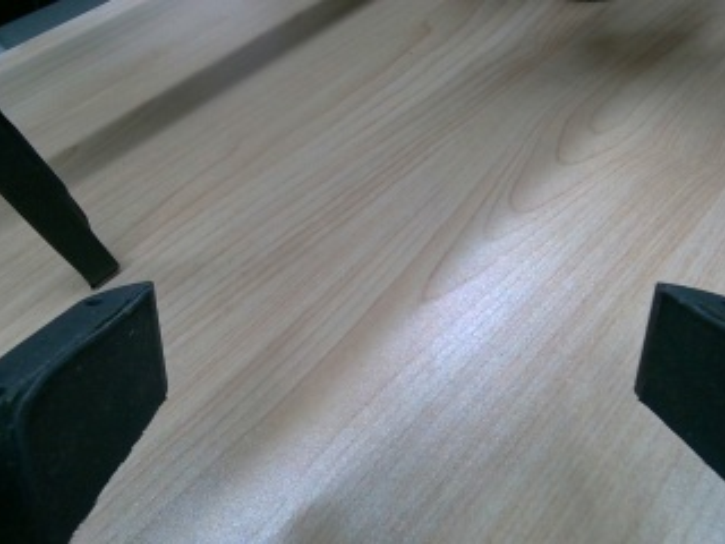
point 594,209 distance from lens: 15.8cm.
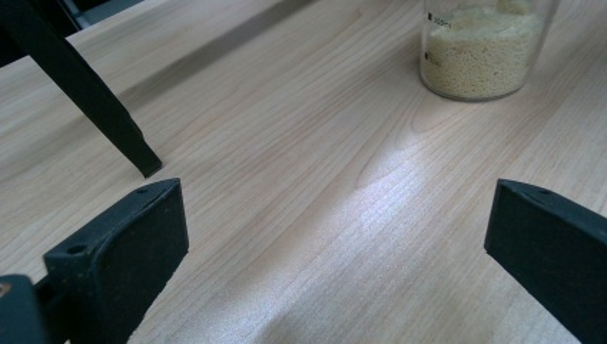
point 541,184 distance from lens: 12.6cm.
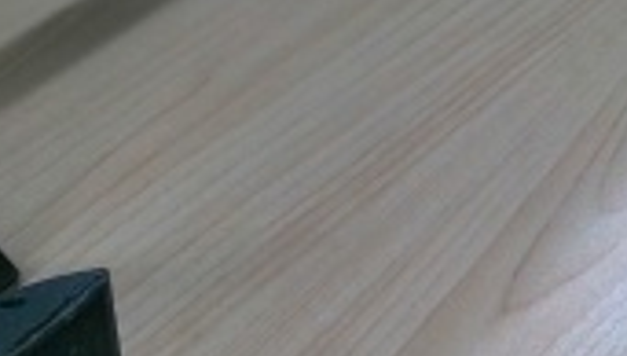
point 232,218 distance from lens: 19.1cm.
